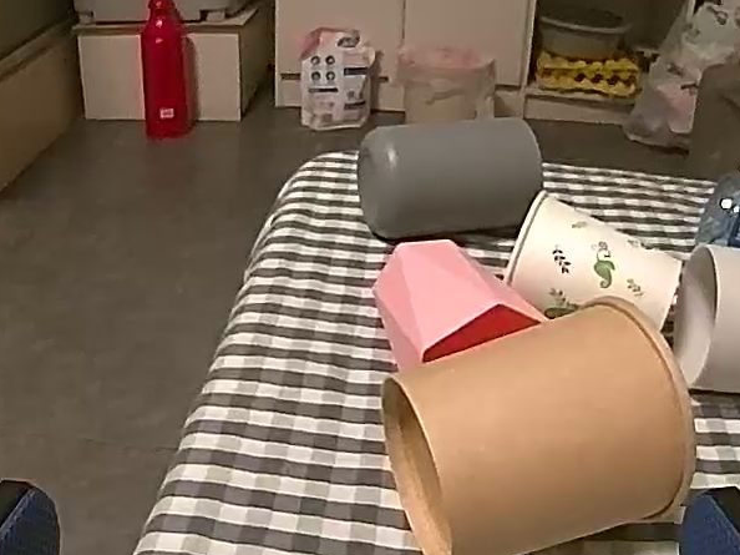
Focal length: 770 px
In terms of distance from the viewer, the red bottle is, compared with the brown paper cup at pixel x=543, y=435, farther.
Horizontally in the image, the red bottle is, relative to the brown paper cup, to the left.
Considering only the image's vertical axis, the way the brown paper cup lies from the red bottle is down.
